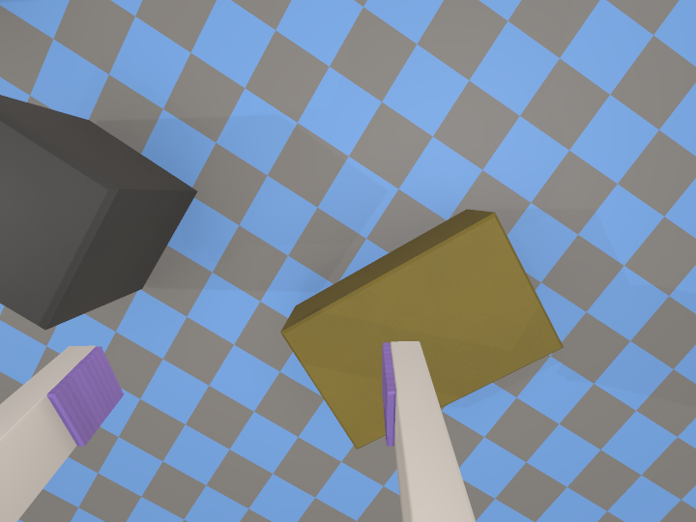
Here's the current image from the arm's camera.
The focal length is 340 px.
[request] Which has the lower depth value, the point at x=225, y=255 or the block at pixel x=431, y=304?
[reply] block at pixel x=431, y=304
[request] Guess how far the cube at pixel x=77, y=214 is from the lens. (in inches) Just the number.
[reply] 4
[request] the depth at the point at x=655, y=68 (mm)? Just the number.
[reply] 124
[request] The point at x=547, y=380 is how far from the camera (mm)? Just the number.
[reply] 147
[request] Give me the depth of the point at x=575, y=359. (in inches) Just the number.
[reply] 6
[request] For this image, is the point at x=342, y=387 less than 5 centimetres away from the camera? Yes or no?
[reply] No.
